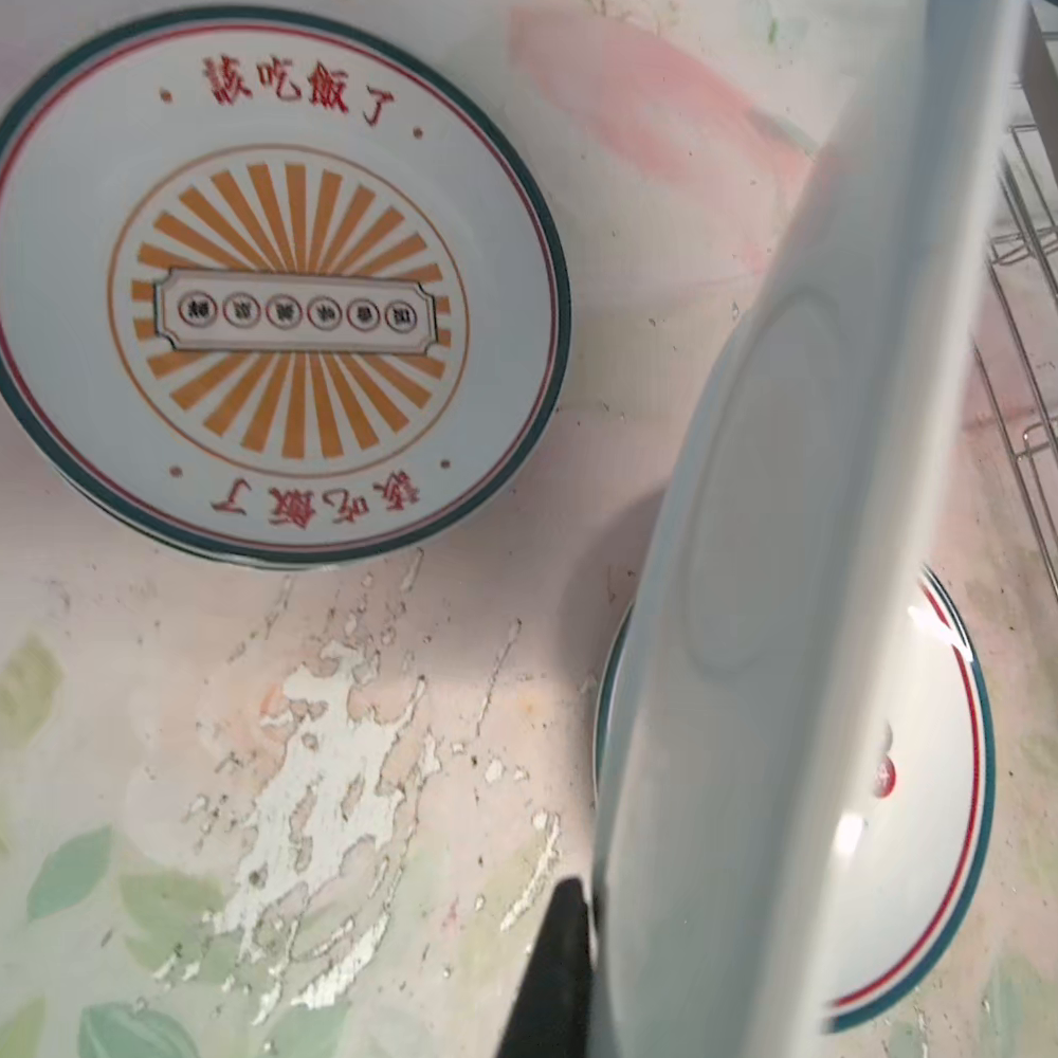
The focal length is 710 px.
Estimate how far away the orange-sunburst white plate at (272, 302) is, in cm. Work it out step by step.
Actual size ~ 18.0 cm
Edges: (267, 8), (267, 564)
Size in the image = 564 - 8 = 556 px
Distance from the camera = focal length * actual size / size in the image = 710 * 18.0 / 556 = 23.0 cm
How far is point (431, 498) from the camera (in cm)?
24.1
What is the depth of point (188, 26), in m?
0.236
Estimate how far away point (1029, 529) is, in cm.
40.4
